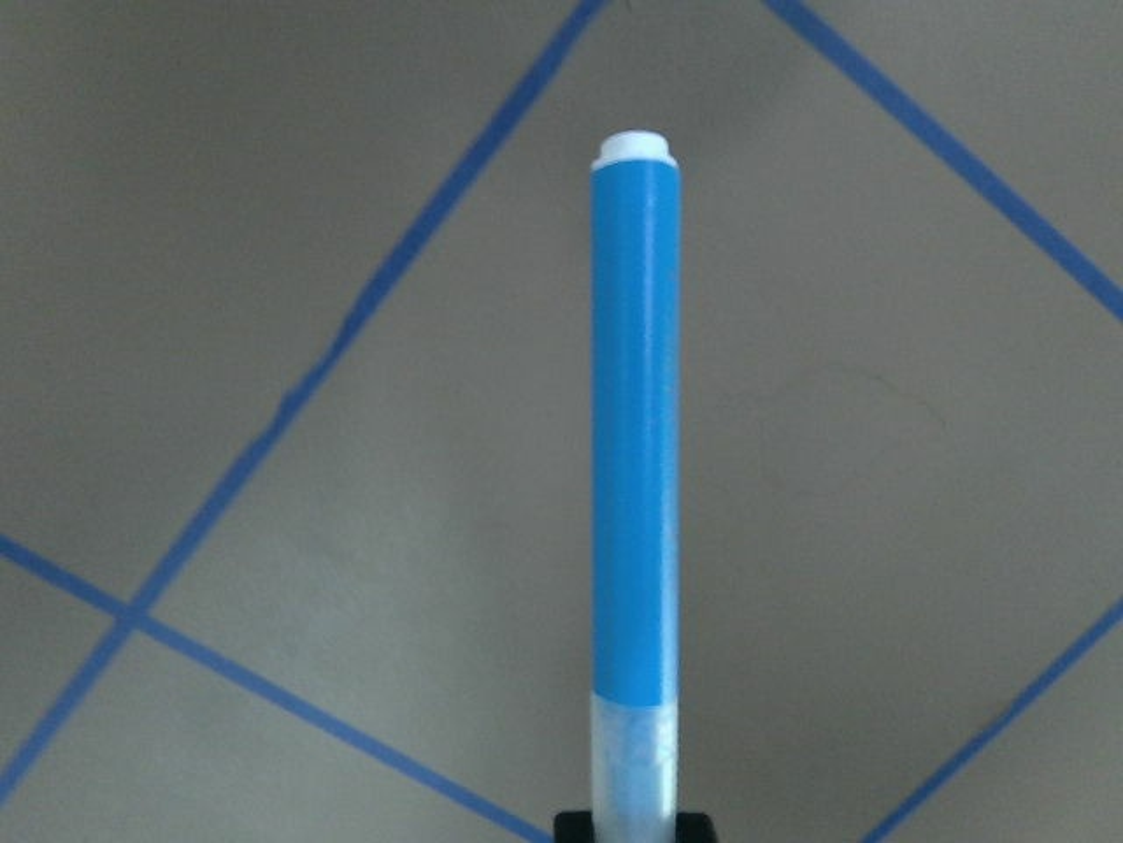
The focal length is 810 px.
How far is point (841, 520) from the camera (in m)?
0.401
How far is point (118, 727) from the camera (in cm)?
41.5
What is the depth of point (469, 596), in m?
0.401
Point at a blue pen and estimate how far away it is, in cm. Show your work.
Location: (634, 171)
Opposite edges: (593, 487), (676, 487)
Apparent size = 676 − 593 = 83 px
Real size ≈ 1.4 cm
Depth = focal length × real size ÷ apparent size = 810 × 1.4 ÷ 83 = 13.7 cm
